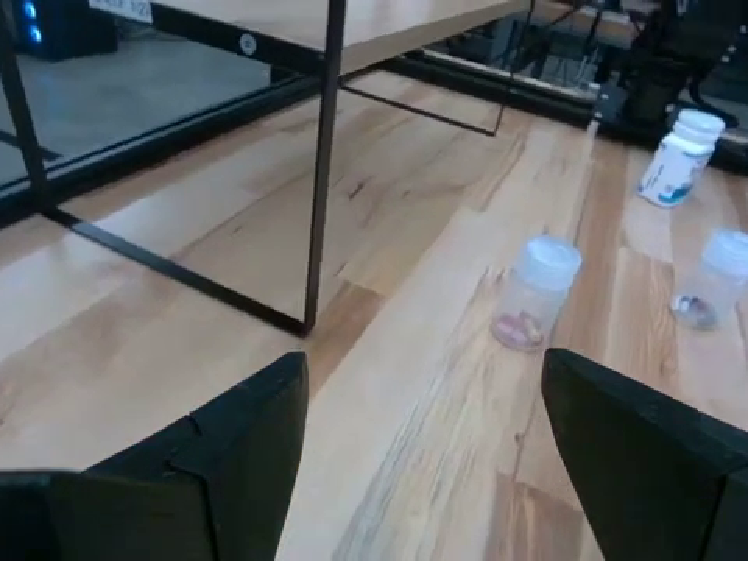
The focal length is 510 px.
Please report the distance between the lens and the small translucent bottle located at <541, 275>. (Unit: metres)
0.269 metres
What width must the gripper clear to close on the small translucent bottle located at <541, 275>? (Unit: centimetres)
3.3 centimetres
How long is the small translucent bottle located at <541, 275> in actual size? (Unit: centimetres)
6.7 centimetres
